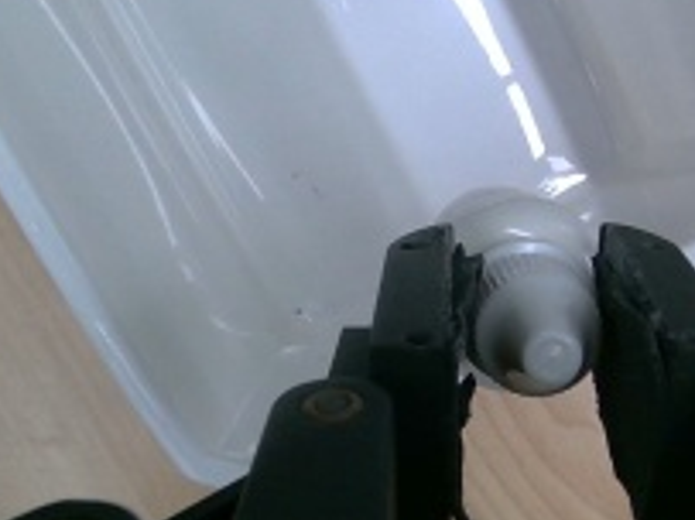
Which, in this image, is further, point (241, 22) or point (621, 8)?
point (241, 22)

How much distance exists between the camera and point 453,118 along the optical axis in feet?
0.938

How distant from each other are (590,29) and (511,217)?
0.621 ft

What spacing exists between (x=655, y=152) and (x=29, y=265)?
0.240 metres

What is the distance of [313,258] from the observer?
0.296 meters

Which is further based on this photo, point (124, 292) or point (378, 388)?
point (124, 292)

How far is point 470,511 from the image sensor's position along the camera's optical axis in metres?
0.306

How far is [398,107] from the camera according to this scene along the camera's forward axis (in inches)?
11.29

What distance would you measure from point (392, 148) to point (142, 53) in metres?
0.098

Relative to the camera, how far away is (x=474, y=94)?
0.284 metres

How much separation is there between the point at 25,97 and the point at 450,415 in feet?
0.493

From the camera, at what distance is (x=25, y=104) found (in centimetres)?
18.8

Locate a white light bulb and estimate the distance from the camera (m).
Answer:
(522, 289), 0.099 m

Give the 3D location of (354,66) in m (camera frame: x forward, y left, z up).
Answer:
(0.286, -0.004, 0.074)

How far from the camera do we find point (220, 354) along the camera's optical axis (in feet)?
0.995

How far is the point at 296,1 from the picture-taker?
284 millimetres

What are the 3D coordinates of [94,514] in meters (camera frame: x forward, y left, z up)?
(0.065, 0.020, -0.021)

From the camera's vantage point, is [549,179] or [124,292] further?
[549,179]
